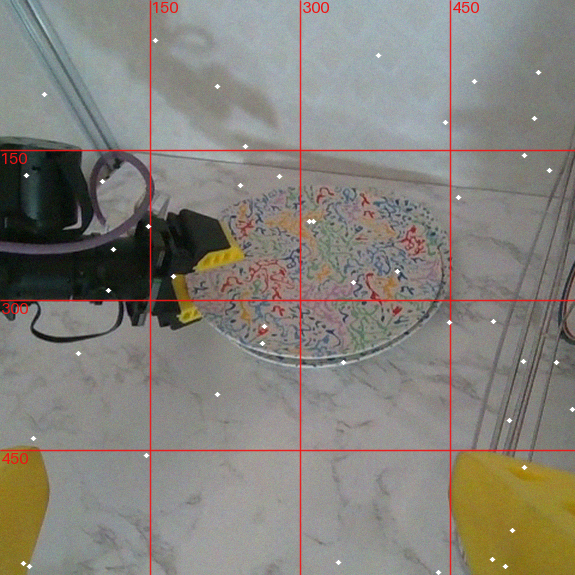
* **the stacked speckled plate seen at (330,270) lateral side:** right
